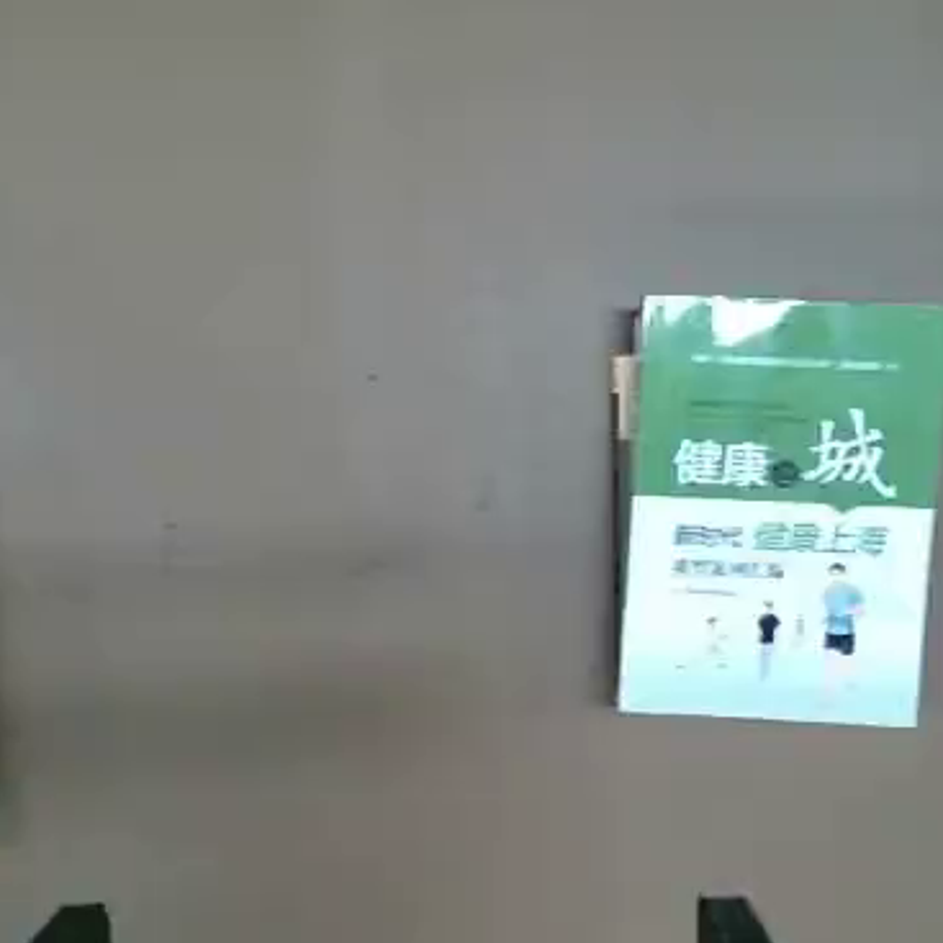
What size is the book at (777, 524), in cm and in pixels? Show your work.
Actual size ≈ 23.5 cm
Opposite edges: (767, 717), (790, 301)
Size in pixels = √((790 - 767)² + (717 - 301)²) = 417 px
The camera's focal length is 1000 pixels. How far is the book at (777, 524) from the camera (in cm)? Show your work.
Distance from the camera = focal length × actual size / size in pixels = 1000 × 23.5 / 417 = 56.4 cm
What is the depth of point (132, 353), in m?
0.60
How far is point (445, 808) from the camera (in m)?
0.63
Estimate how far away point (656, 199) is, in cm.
57.9
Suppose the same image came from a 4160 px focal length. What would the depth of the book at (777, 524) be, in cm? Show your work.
Distance from the camera = focal length × actual size / size in pixels = 4160 × 23.5 / 417 = 234.4 cm
